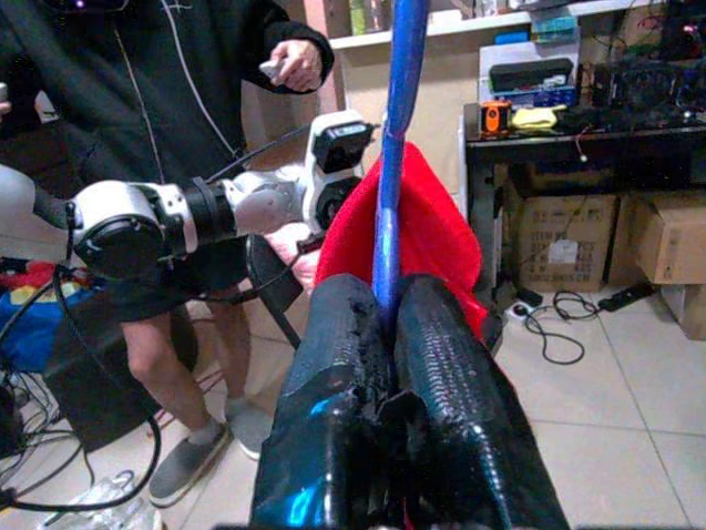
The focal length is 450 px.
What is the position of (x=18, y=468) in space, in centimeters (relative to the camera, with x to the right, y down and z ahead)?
(-100.9, 61.3, 135.2)

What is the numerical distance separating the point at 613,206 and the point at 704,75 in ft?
1.543

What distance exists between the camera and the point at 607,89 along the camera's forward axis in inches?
51.54

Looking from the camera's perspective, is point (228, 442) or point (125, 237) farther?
point (228, 442)

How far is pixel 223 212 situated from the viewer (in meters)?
0.415

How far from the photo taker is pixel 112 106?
774 mm

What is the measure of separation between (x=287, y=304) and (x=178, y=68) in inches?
18.84

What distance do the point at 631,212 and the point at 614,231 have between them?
92 mm

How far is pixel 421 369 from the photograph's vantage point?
2.58 inches

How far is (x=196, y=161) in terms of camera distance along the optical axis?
0.855 metres

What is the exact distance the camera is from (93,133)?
78.4 centimetres

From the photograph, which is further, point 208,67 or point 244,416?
point 244,416

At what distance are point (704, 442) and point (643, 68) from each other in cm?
98.1

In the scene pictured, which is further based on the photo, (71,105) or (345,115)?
(71,105)

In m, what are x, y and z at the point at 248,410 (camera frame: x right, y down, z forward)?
(-0.305, 0.426, 1.305)

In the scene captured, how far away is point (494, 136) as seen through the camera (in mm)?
1231

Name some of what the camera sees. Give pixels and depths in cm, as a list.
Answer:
- person (163, 100): 80.1 cm

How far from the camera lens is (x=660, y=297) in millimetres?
1513
